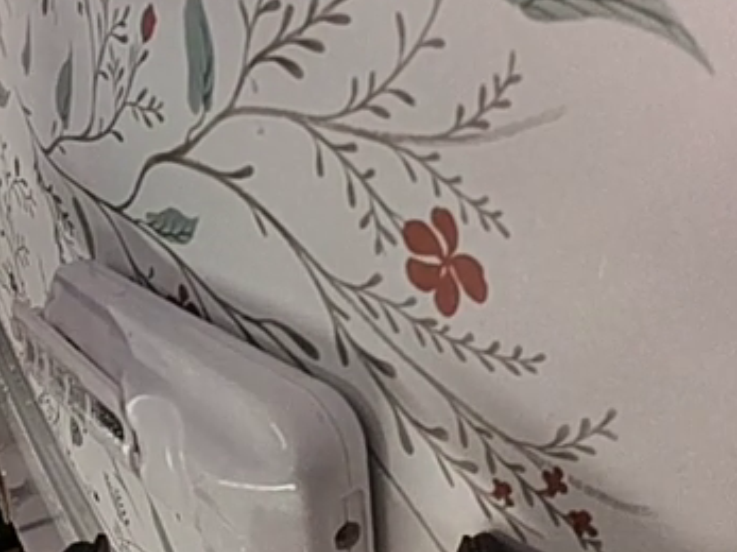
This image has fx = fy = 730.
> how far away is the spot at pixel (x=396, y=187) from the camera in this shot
About 9.5 cm
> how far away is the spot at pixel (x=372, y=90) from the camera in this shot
About 9.3 cm
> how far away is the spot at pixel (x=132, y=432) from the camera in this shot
About 14.6 cm
